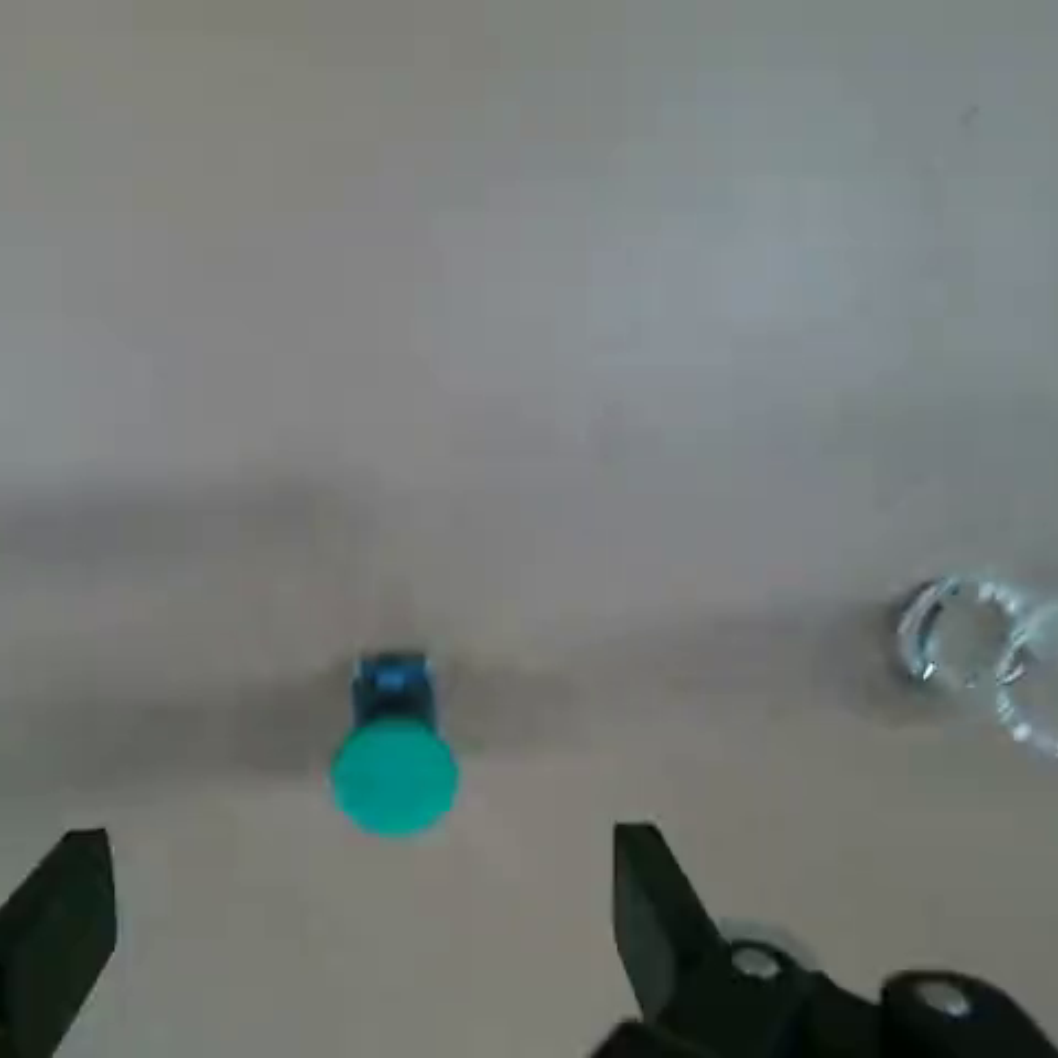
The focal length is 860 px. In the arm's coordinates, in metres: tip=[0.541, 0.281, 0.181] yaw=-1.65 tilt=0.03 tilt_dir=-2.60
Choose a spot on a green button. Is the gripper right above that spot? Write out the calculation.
Green button: at (393, 772)
Where the gripper would land: (389, 612)
Offset right in the image: about 0.003 m
Offset up in the image: about -0.032 m
Image right, in the arm's axes = (cos(yaw), sin(yaw)) = (cos(-1.65), sin(-1.65)) = (-0.079, -0.997)
Image up, in the arm's axes = (-sin(yaw), cos(yaw)) = (0.997, -0.079)
Move = offset right * image right + offset up * image up = 0.003 * (-0.079, -0.997) + (-0.032) * (0.997, -0.079) = (-0.032, 0.000) m
Goal = tip + move = (0.541, 0.281) + (-0.032, 0.000) = (0.509, 0.281) m
Distance to move = sqrt((-0.032)^2 + 0.000^2) = 0.032 m
Lined up (within 0.02 m)? 0.032 >= 0.02, so no
